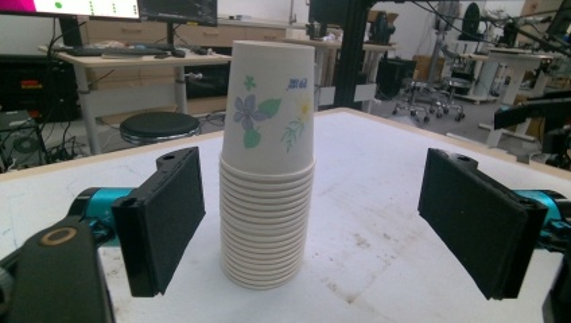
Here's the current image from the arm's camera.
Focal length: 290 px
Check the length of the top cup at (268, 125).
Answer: The longest measurement of the top cup at (268, 125) is around 80 millimeters.
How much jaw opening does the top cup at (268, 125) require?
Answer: The top cup at (268, 125) is roughly 56 millimeters across.
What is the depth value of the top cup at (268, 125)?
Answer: The distance from the camera to the top cup at (268, 125) is 181 millimeters.
